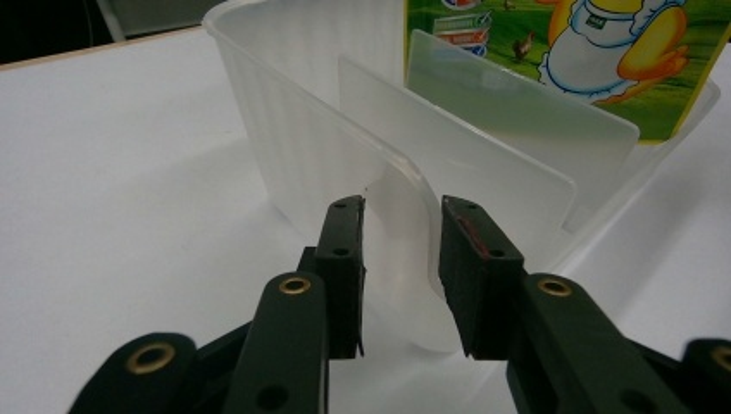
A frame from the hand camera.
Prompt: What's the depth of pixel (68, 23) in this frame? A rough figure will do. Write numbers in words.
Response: One hundred thirty-two centimetres

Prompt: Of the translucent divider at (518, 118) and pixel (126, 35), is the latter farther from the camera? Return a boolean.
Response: True

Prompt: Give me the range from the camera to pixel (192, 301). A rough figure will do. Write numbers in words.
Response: Sixteen centimetres

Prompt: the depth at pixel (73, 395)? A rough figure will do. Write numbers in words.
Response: Thirteen centimetres

